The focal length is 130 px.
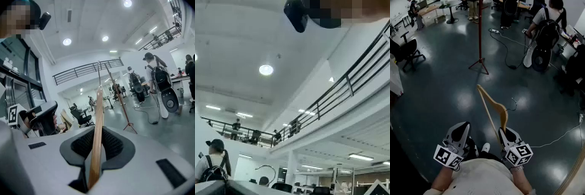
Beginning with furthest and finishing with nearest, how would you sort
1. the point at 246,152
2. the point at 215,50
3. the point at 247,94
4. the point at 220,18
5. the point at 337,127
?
the point at 247,94 → the point at 246,152 → the point at 215,50 → the point at 220,18 → the point at 337,127

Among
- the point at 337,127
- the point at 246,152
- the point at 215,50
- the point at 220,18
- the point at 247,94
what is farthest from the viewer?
the point at 247,94

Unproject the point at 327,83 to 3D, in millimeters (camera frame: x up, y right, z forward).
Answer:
(629, 1526, 6235)

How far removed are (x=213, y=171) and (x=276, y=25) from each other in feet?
15.89

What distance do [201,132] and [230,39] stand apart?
405.7 centimetres

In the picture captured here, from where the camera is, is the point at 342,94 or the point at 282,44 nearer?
the point at 342,94

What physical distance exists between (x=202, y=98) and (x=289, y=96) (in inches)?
225.08

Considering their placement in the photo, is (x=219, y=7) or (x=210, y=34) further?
(x=210, y=34)

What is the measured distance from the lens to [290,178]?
13.415ft

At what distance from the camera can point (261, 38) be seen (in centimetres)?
481.2

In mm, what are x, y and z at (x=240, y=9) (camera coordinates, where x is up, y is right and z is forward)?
(3086, -1428, 3868)

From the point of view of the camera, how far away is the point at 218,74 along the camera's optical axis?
590.9cm

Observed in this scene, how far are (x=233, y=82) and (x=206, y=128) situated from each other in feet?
10.13

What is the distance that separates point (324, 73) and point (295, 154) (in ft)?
11.25

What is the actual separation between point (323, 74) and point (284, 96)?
7.617 ft

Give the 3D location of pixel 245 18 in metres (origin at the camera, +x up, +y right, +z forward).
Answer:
(2.871, -1.364, 4.131)

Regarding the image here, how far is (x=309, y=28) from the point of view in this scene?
15.096ft

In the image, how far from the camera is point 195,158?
344.7 cm

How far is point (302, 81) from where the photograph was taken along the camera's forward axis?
227.26 inches

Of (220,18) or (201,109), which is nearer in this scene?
(220,18)

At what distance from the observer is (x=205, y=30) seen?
4086 mm

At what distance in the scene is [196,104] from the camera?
7022mm

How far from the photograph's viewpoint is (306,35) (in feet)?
16.01
